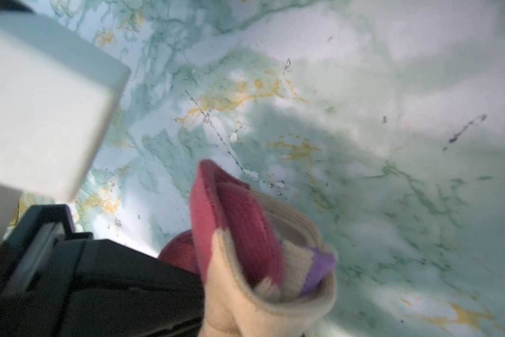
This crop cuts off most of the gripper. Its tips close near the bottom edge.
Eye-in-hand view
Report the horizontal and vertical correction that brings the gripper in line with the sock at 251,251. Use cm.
0.4 centimeters left and 4.3 centimeters up

